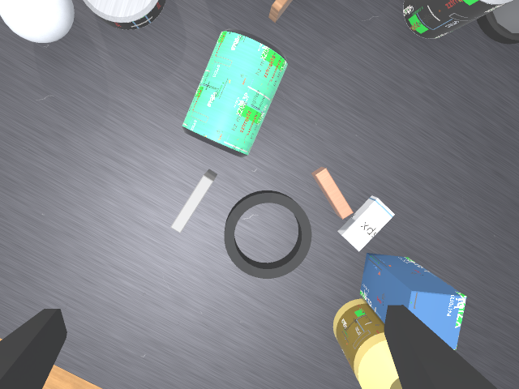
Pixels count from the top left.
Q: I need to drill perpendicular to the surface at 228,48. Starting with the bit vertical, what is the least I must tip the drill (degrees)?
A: 36
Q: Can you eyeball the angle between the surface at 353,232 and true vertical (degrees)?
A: 89
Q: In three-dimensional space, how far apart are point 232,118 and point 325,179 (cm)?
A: 12.8
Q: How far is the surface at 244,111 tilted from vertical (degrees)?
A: 64
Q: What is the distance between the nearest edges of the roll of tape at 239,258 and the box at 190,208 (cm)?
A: 3.5
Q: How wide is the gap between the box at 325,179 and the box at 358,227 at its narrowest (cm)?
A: 1.0
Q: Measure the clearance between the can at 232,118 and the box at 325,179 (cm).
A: 7.7
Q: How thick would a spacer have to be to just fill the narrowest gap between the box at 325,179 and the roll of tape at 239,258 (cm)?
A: 3.1
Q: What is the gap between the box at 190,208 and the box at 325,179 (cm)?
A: 10.8
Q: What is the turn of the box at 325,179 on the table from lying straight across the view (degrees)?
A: 57
